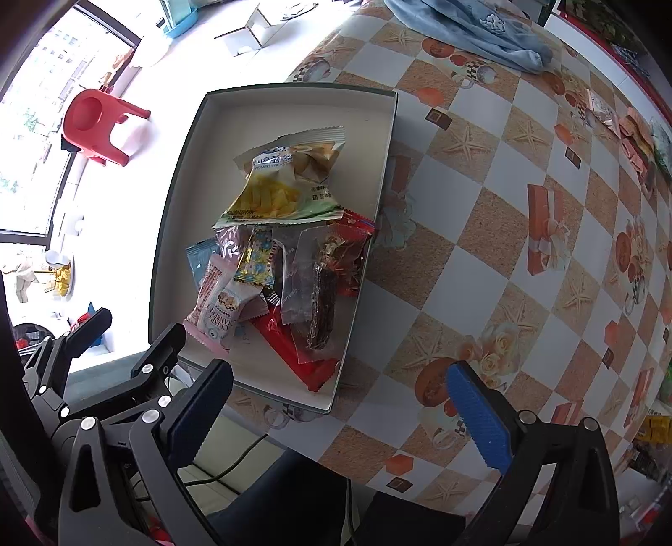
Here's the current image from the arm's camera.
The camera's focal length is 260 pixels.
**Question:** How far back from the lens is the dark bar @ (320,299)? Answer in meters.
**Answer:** 0.208 meters

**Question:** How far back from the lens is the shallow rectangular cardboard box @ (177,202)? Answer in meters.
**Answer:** 0.238 meters

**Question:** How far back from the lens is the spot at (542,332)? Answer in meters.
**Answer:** 0.207 meters

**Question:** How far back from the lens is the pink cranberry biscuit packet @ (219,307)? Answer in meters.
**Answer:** 0.216 meters

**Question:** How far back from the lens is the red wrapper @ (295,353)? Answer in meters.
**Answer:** 0.224 meters

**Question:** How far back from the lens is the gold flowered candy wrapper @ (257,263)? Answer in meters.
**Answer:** 0.220 meters

